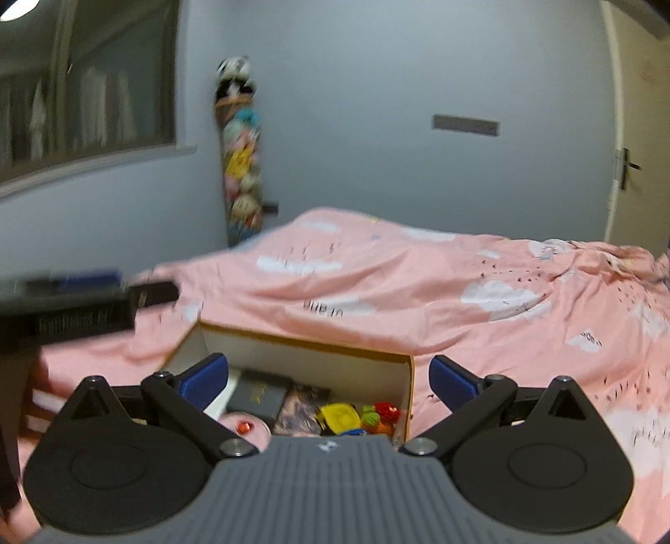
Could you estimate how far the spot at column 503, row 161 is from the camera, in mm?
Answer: roughly 1614 mm
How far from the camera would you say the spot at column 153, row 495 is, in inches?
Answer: roughly 1.5 in
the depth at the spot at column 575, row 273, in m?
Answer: roughly 0.729 m
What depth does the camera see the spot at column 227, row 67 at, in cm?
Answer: roughly 170.4 cm
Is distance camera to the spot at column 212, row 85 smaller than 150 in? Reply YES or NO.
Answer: YES
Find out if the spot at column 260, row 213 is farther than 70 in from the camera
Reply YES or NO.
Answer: YES
